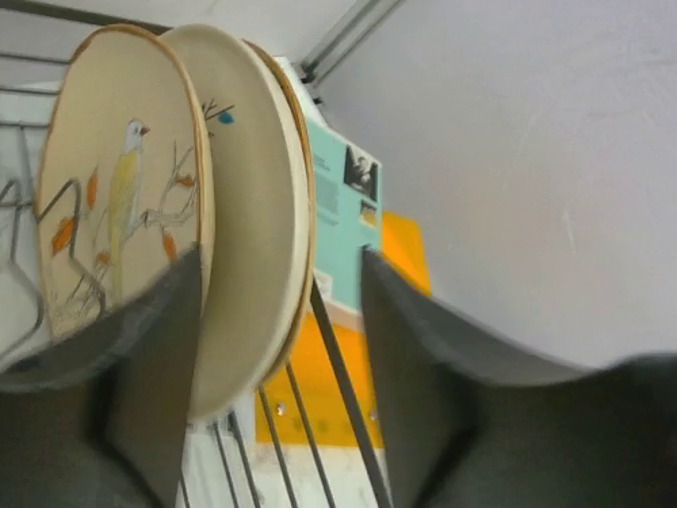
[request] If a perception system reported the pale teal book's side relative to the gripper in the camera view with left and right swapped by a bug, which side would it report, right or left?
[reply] left
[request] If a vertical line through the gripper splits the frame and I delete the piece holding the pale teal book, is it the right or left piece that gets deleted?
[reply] right
